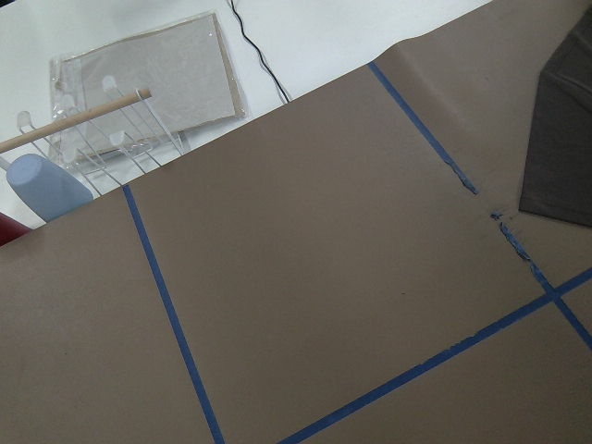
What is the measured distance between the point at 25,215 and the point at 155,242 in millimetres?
298

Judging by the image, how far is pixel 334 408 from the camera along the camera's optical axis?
1.529ft

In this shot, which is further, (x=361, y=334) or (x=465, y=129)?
(x=465, y=129)

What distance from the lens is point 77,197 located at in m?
0.629

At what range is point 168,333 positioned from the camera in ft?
1.719

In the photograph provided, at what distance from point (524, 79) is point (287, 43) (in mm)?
425

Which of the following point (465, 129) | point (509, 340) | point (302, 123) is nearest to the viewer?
point (509, 340)

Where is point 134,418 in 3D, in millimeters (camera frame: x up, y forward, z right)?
(-221, 490, -185)

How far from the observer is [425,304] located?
1.623ft

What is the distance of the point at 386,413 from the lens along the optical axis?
0.457 m

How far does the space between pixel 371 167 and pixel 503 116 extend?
0.192 metres

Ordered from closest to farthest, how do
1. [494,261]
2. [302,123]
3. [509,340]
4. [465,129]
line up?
[509,340] < [494,261] < [465,129] < [302,123]

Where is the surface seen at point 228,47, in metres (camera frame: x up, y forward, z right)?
(0.343, 0.834, -0.131)

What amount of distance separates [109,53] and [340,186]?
602 mm

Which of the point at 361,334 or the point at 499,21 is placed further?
the point at 499,21

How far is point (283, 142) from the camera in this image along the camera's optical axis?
0.608 meters

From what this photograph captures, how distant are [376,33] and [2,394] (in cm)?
80.6

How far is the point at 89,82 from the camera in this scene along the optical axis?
83.9 centimetres

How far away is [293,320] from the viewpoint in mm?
509

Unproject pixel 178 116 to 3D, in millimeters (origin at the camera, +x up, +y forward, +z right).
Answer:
(195, 774, -211)

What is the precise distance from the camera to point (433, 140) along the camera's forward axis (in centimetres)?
57.7

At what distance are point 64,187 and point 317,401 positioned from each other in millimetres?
456

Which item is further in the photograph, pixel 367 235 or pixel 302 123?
pixel 302 123
